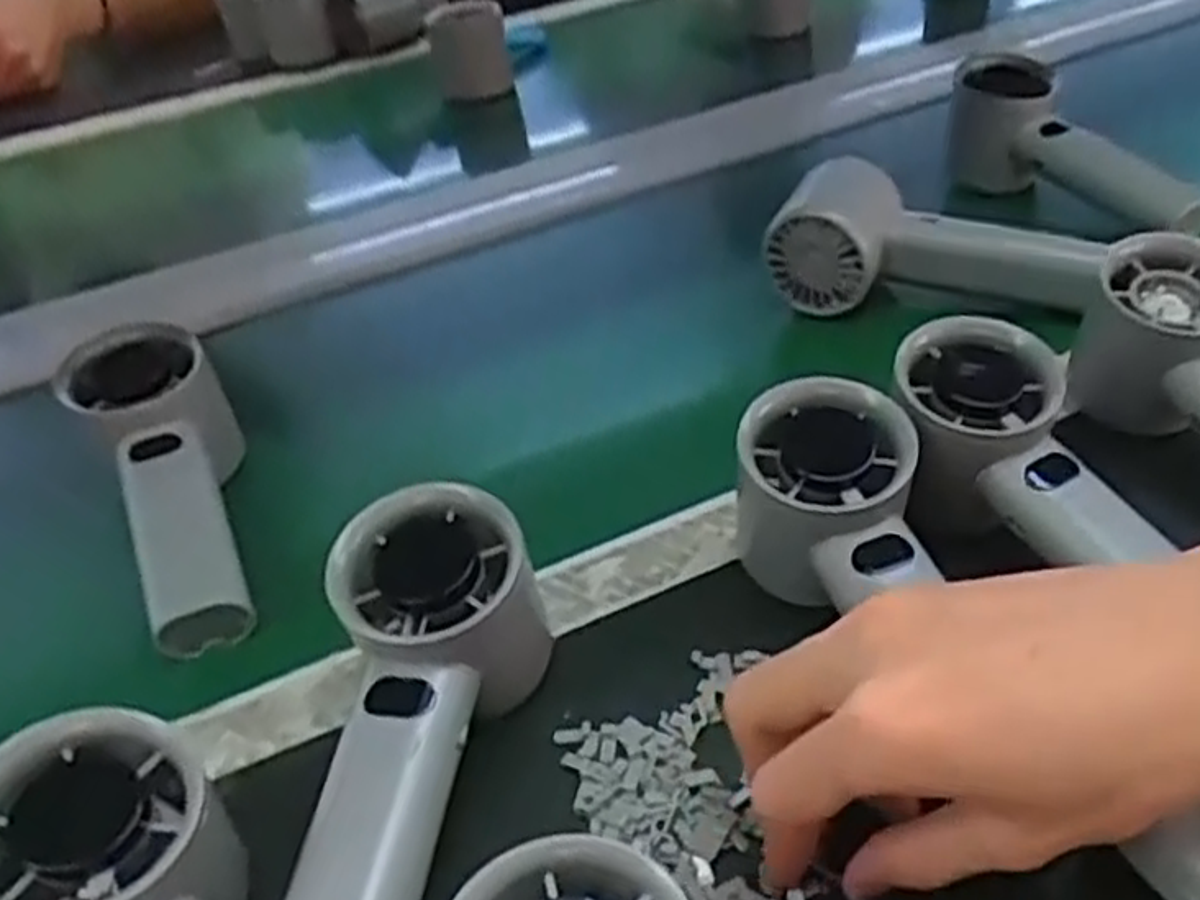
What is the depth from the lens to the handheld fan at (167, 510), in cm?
44.0
